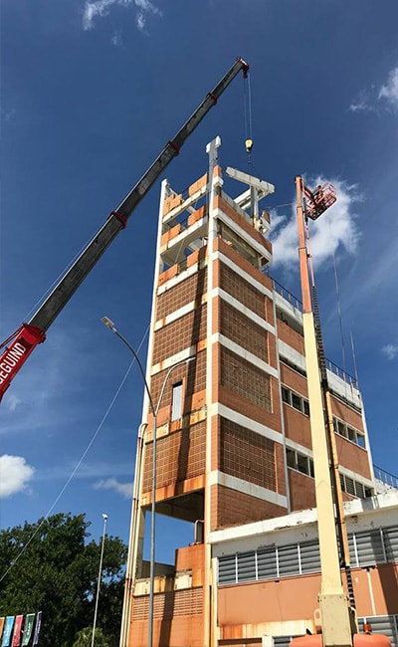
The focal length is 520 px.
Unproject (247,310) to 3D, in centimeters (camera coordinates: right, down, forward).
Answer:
(322, -90, 3497)

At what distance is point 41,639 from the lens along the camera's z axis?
1861 inches

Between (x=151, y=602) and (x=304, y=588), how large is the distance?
243 inches

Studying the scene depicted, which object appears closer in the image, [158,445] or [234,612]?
[234,612]

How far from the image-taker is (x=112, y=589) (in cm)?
5569

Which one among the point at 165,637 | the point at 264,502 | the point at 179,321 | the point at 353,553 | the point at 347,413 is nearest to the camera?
the point at 353,553

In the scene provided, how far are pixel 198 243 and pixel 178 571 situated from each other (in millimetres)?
24331

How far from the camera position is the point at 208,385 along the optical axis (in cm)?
2973

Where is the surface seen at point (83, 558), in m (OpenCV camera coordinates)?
(-11.86, 24.08, 53.56)

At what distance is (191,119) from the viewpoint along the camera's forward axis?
116 feet

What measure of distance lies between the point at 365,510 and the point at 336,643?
5.66m

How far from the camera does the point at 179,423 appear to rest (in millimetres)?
30344

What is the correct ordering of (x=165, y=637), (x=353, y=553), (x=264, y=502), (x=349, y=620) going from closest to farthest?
(x=349, y=620)
(x=353, y=553)
(x=165, y=637)
(x=264, y=502)

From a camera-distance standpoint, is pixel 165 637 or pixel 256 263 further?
pixel 256 263

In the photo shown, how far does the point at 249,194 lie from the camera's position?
42438 millimetres

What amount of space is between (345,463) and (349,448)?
192 cm

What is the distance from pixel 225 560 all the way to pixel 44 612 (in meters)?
32.3

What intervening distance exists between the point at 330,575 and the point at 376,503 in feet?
12.4

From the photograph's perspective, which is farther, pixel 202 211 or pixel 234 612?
pixel 202 211

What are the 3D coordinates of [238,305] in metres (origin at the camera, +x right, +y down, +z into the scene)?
(2.58, -1.21, 34.31)

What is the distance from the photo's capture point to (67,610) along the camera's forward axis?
49.3m

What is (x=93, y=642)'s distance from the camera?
4431cm

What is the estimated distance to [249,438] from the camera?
3016 centimetres
